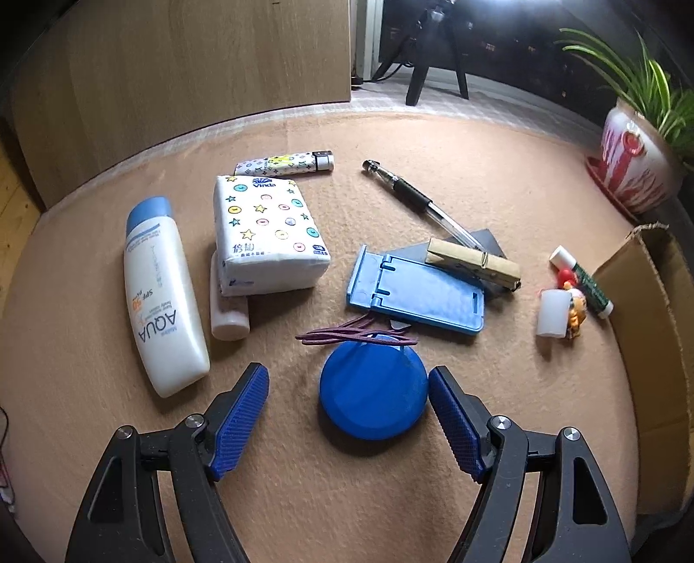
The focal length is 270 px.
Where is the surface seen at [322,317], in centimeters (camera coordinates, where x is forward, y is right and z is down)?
(14.3, -1.5, 1.2)

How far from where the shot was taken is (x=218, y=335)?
0.407 feet

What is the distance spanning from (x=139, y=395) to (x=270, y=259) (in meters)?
0.12

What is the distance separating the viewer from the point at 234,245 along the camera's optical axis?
11.2 cm

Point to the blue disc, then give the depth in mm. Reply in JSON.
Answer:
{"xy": [374, 390], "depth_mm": 113}

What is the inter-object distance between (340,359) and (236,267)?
63mm

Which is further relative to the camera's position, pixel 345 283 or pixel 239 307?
pixel 345 283

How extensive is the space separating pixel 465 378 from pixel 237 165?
229 millimetres

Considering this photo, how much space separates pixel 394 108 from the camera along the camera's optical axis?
0.27 metres

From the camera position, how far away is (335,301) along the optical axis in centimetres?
14.7

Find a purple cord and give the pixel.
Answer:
[356,334]

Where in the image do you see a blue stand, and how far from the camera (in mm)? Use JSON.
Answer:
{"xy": [417, 292], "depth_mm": 144}

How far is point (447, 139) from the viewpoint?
0.771ft

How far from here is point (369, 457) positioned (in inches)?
4.32

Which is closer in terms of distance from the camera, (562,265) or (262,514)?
(262,514)

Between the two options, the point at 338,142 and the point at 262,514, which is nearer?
the point at 262,514

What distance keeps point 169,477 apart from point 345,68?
41.8 cm

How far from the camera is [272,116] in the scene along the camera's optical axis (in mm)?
255

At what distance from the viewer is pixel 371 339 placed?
120 millimetres

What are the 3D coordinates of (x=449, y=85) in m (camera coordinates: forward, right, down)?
(0.352, 0.184, -0.387)
